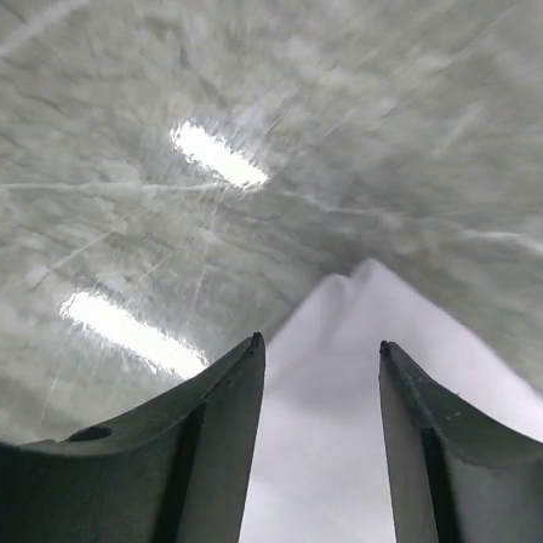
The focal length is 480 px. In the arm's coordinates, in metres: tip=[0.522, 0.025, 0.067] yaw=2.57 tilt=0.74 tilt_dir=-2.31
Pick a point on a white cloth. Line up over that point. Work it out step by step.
White cloth: pixel (319, 518)
Where the gripper would land: (307, 314)
Offset right in the picture ≈ 0.005 m
Offset up in the picture ≈ -0.100 m
Picture right, in the arm's axes = (cos(yaw), sin(yaw)) = (cos(2.57), sin(2.57)) = (-0.841, 0.541)
Picture up, in the arm's axes = (-sin(yaw), cos(yaw)) = (-0.541, -0.841)
Move = offset right * picture right + offset up * picture up = 0.005 * (-0.841, 0.541) + (-0.100) * (-0.541, -0.841) = (0.050, 0.087) m
New position = tip + move = (0.522, 0.025) + (0.050, 0.087) = (0.572, 0.112) m
Distance to move = sqrt(0.050^2 + 0.087^2) = 0.100 m
Lined up to begin with (within 0.02 m)? 0.100 >= 0.02, so no
